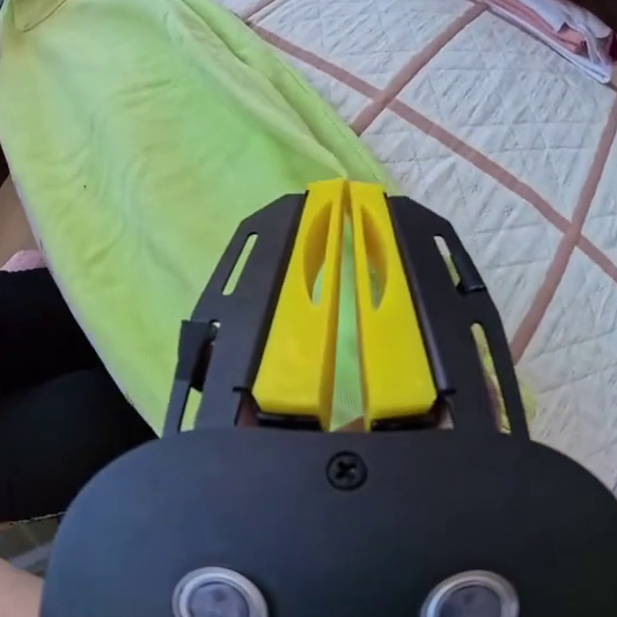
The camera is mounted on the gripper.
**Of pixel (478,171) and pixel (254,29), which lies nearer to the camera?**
Pixel (478,171)

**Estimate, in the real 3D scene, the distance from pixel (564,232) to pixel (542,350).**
Around 9.3 centimeters

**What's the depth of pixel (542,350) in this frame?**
Around 18.9 centimeters

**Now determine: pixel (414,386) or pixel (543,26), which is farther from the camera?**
Pixel (543,26)

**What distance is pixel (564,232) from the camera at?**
Around 19.2 centimeters

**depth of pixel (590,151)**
Around 18.9 centimeters

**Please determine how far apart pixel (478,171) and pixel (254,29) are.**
Around 26.3 centimeters

